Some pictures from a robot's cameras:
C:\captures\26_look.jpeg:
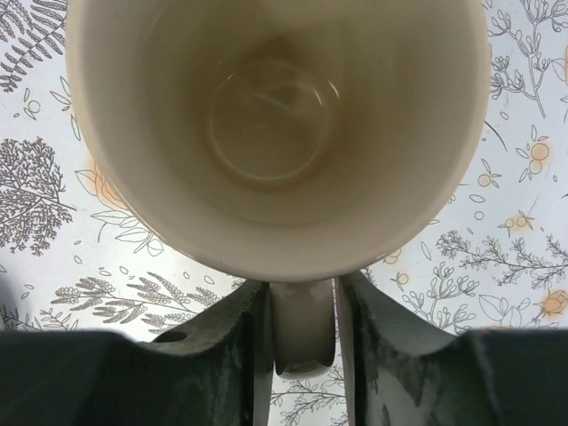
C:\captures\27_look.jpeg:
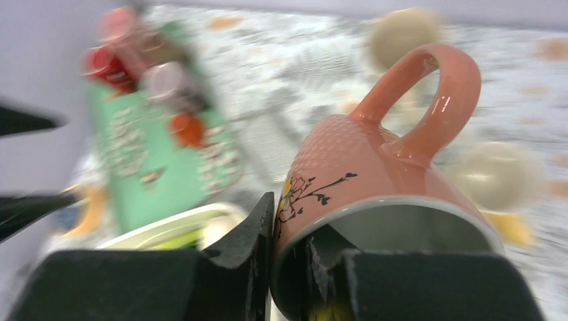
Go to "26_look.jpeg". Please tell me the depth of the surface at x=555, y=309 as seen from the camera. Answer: Along the camera's viewing axis, the surface at x=555, y=309 is 10.0 inches out.
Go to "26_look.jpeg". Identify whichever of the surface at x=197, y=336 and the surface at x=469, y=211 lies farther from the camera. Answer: Ranking the surface at x=197, y=336 and the surface at x=469, y=211 by depth, the farther comes out as the surface at x=469, y=211.
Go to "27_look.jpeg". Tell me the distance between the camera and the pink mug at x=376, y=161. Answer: From the lens, the pink mug at x=376, y=161 is about 4.0 inches away.
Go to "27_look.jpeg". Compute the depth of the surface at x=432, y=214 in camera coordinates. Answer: Seen from the camera, the surface at x=432, y=214 lies at a depth of 5.0 inches.
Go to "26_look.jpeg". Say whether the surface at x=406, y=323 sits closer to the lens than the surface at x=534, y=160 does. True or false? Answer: True
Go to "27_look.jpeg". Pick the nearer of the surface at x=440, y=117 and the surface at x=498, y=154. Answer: Between the surface at x=440, y=117 and the surface at x=498, y=154, the one more in the foreground is the surface at x=440, y=117.
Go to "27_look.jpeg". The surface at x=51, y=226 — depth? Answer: The depth of the surface at x=51, y=226 is 27.6 inches.
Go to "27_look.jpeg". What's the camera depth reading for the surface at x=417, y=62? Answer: The depth of the surface at x=417, y=62 is 4.4 inches.
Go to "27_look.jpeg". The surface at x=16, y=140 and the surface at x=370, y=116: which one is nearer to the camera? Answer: Of the surface at x=16, y=140 and the surface at x=370, y=116, the shallower in depth is the surface at x=370, y=116.
